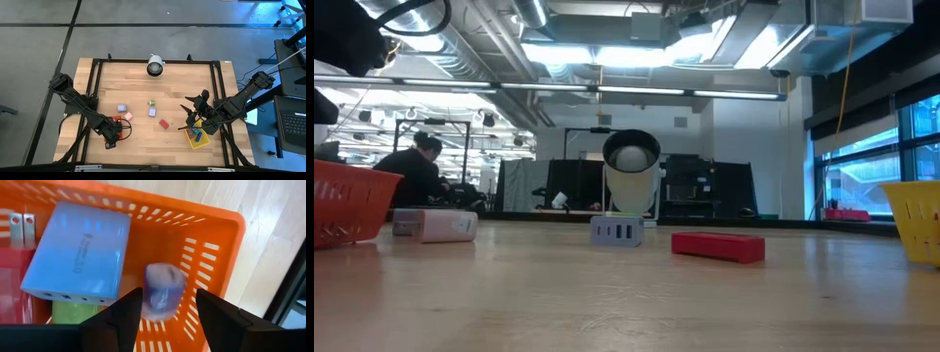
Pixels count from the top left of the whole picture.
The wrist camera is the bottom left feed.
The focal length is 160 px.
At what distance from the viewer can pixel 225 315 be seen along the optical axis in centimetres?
6.8

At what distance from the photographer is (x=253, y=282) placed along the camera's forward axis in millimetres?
170

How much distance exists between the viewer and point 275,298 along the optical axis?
7.34 inches

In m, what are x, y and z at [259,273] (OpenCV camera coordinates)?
(0.115, 0.007, 0.169)

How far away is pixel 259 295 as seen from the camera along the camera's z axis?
0.18 meters

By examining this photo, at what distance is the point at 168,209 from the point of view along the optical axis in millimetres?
81

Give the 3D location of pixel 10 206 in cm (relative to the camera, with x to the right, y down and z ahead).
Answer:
(-9.3, -4.0, 10.0)

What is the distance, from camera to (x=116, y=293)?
0.08 meters

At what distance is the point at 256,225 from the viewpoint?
0.15 meters

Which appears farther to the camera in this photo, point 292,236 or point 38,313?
point 292,236

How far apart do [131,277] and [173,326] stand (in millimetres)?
58

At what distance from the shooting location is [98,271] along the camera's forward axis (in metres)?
0.08

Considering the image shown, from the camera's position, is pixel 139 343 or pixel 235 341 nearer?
pixel 235 341

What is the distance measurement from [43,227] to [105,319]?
0.10m

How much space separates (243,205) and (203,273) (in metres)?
0.09

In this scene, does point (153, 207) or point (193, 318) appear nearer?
point (153, 207)

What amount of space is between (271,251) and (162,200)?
0.15 meters
